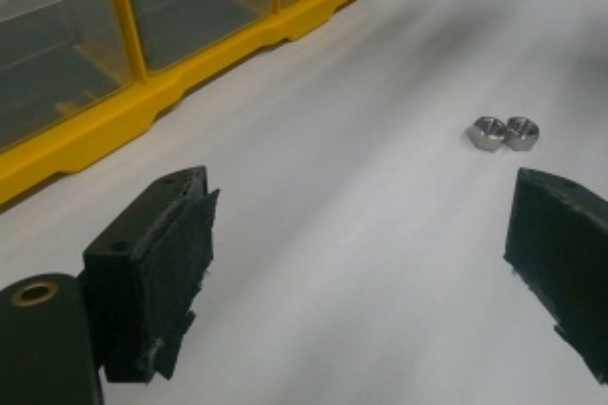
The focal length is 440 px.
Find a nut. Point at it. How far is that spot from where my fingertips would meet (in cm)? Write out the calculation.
Where the fingertips would meet: pixel (359, 196), depth ≈ 11.4 cm
Nut: pixel (486, 131), depth ≈ 28.4 cm
Forward = object depth − fingertip depth = 28.4 − 11.4 = 17.0 cm
Right of the fingertips ≈ 9.7 cm
Down from the fingertips ≈ -3.1 cm
Straight-line distance = √(forward² + right² + down²) = √(17.0² + 9.7² + (-3.1)²) = 19.8 cm
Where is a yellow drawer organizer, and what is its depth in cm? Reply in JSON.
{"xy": [65, 23], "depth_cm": 20.8}
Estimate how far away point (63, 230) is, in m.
0.222
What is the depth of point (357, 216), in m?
0.243
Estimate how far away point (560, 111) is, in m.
0.324
